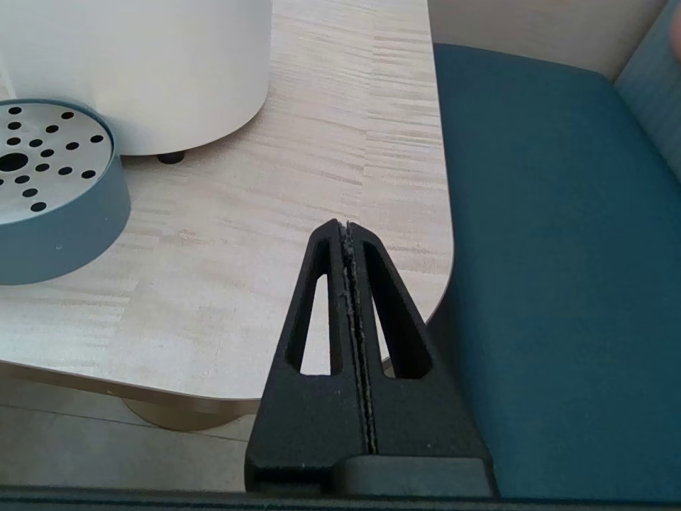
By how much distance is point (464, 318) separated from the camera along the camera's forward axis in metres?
0.656

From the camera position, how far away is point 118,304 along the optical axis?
25.7cm

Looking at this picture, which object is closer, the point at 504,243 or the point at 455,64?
the point at 504,243

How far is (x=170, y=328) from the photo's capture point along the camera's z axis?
0.252 metres

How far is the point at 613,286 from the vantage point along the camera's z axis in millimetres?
728

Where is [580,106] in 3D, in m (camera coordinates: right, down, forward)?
(0.536, -0.336, 1.072)

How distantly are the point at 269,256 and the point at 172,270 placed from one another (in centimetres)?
6.2

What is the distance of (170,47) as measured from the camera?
0.273 metres

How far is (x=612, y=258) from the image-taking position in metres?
0.767

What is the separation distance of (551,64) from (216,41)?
114.2 cm

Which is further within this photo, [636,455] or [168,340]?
[636,455]

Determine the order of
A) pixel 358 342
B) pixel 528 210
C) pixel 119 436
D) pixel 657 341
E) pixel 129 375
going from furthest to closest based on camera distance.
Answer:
pixel 119 436 → pixel 528 210 → pixel 657 341 → pixel 129 375 → pixel 358 342

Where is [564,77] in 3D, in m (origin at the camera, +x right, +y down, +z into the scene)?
(0.540, -0.432, 1.155)

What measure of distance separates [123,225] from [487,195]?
67.2cm

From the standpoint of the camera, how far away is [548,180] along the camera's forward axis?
0.878 m

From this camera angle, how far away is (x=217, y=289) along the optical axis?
276mm

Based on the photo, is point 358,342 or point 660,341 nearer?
point 358,342

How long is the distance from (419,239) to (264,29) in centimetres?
19.5

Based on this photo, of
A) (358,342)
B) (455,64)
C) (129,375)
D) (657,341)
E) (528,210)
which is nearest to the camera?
(358,342)

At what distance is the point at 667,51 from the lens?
41.78 inches

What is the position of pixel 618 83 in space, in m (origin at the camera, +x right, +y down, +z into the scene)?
(0.698, -0.435, 1.211)

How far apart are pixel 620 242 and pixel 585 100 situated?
18.07 inches

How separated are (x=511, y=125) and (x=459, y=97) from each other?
129mm
